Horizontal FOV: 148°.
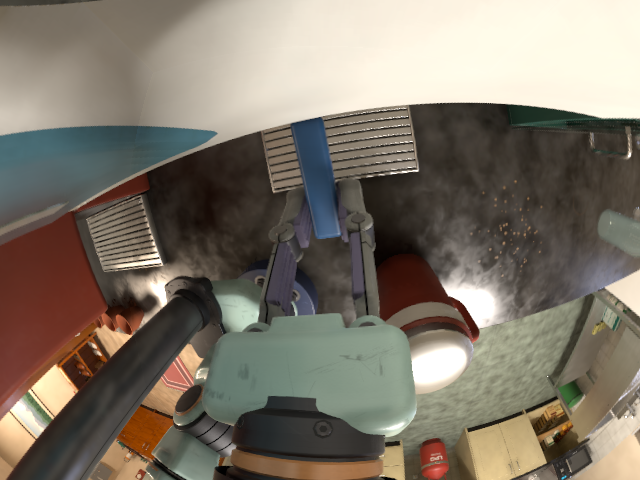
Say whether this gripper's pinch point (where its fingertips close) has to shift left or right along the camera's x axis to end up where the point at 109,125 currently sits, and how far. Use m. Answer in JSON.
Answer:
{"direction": "left", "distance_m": 0.034}

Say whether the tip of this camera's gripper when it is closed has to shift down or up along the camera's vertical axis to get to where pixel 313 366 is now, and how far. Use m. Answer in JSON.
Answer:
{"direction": "down", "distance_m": 0.044}

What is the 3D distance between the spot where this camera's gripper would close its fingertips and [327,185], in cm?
1.5

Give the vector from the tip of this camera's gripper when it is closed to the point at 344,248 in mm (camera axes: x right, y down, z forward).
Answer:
(41, 30, 307)

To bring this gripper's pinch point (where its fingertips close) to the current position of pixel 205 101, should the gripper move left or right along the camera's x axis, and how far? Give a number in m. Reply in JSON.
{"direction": "left", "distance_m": 0.021}

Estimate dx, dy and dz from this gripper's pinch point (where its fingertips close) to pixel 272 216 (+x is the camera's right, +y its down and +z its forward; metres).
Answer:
(-0.087, -0.026, 0.305)

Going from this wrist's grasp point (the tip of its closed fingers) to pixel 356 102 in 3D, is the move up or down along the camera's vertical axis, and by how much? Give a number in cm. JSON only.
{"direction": "up", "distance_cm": 2.0}

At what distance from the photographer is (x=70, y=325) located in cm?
22.3

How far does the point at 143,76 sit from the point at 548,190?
57.7 centimetres

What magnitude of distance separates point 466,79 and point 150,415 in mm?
4598

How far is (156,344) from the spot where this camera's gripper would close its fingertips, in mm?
214

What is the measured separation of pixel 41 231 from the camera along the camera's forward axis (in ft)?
0.634

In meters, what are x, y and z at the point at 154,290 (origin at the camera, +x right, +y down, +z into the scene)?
(-0.439, 0.134, 0.546)

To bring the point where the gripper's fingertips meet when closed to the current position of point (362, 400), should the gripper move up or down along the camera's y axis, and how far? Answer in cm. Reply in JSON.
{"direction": "down", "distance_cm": 4.9}

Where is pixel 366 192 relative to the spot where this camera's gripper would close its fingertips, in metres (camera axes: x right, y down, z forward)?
(0.074, -0.063, 0.269)

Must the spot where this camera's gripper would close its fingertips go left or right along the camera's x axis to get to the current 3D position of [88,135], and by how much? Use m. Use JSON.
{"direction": "left", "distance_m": 0.035}

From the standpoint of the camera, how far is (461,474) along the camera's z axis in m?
1.603

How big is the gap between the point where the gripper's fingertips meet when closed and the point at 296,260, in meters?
0.032

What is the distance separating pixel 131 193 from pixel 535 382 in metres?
3.281

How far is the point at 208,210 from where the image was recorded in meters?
0.446
